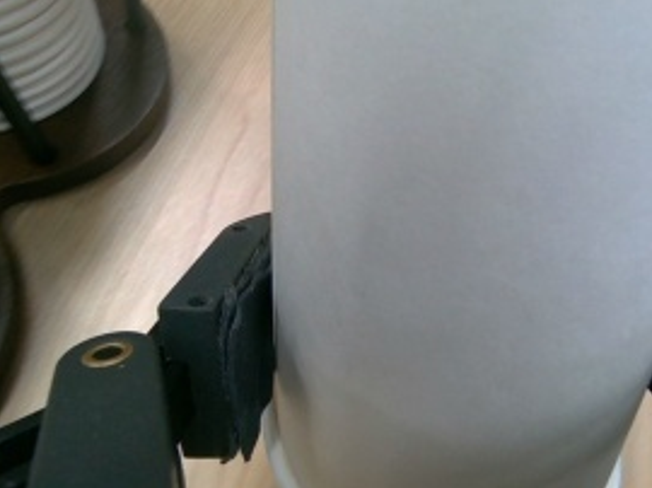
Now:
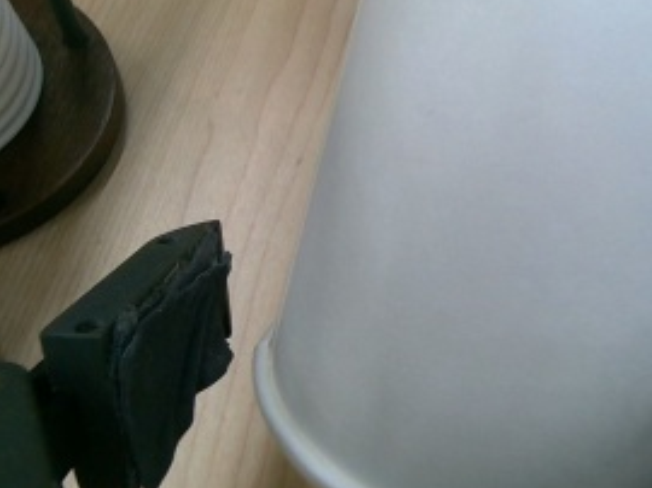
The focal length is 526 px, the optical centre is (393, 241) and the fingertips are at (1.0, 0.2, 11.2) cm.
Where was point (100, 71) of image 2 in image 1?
[154, 56]
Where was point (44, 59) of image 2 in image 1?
[107, 38]
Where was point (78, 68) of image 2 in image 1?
[135, 51]
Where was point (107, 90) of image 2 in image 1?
[158, 74]
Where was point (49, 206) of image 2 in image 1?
[93, 167]
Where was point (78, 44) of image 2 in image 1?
[138, 31]
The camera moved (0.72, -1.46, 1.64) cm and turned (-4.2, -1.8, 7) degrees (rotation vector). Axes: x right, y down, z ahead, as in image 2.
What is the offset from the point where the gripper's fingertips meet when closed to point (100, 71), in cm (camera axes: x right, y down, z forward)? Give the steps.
Match in image 1: (154, 56)
Lens distortion: small
Corrected for the turn = (154, 56) rotated by (4.2, 1.8, -7) degrees = (144, 45)
Parallax in x = 144 - 100 = 44 px
Pixels from centre = 144 - 393 = -249 px
Depth = (focal length * move right - pixels from centre * move ahead) / parallax = (526 * 0.72 - (-249) * 1.64) / 44 = (378.72 - (-408.36)) / 44 = 787.08 / 44 = 17.9 cm
Right of the camera ≈ -10.1 cm
Down from the camera ≈ -5.9 cm
Offset = (right, down, depth) - fingertips = (-10.1, -5.9, 17.9) - (1.0, 0.2, 11.2) = (-11.1, -6.1, 6.7) cm
Would the fingertips close on that exact spot? no
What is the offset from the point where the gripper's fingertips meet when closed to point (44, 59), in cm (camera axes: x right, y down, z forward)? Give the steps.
Match in image 1: (107, 38)
Lens distortion: small
Corrected for the turn = (107, 38) rotated by (4.2, 1.8, -7) degrees = (95, 33)
Parallax in x = 95 - 44 = 51 px
Pixels from centre = 95 - 393 = -298 px
Depth = (focal length * move right - pixels from centre * move ahead) / parallax = (526 * 0.72 - (-298) * 1.64) / 51 = (378.72 - (-488.72)) / 51 = 867.44 / 51 = 17.0 cm
Right of the camera ≈ -11.4 cm
Down from the camera ≈ -6.0 cm
Offset = (right, down, depth) - fingertips = (-11.4, -6.0, 17.0) - (1.0, 0.2, 11.2) = (-12.4, -6.2, 5.8) cm
Would the fingertips close on that exact spot? no
